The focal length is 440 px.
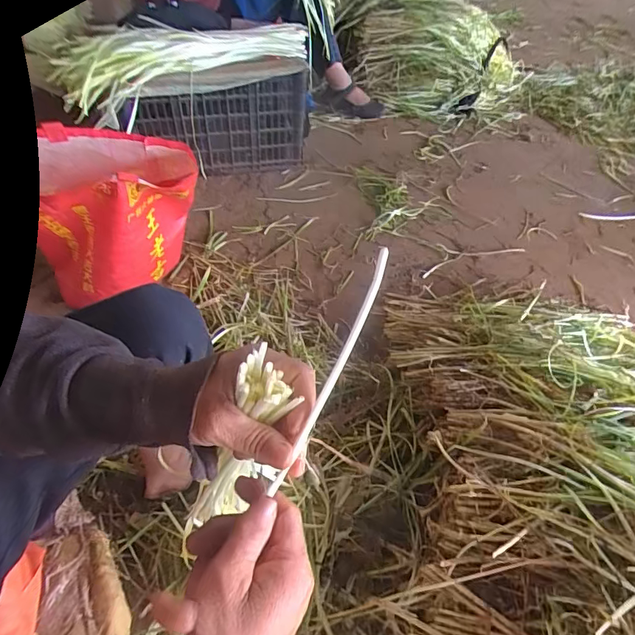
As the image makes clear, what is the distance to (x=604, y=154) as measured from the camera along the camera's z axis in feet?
5.197

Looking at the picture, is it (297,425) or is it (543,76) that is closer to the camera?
(297,425)

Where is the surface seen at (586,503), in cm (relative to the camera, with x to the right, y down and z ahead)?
(33.2, 22.9, 53.7)

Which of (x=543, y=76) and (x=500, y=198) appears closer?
(x=500, y=198)

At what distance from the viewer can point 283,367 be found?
0.940ft

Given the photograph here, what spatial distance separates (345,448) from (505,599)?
335 mm

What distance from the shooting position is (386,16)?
4.904 feet

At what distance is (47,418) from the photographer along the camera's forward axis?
321mm

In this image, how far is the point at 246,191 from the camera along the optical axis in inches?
51.04

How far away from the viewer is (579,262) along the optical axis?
1.229 metres

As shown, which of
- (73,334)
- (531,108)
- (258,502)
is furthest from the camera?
(531,108)

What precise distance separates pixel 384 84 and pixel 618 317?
1100 millimetres

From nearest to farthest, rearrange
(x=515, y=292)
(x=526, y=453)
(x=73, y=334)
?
(x=73, y=334)
(x=526, y=453)
(x=515, y=292)

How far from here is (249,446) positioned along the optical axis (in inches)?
10.81

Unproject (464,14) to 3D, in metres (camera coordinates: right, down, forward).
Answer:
(0.535, -1.098, 1.581)

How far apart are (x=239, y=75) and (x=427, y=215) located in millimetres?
646

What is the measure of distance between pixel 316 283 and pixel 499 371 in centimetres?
47.4

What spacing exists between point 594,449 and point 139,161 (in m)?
0.898

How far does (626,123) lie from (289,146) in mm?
1393

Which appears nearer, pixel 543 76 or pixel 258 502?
pixel 258 502

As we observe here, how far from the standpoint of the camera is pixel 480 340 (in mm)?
891

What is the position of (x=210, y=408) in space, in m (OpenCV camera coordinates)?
(-0.067, 0.057, 0.274)

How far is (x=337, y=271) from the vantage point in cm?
111.9
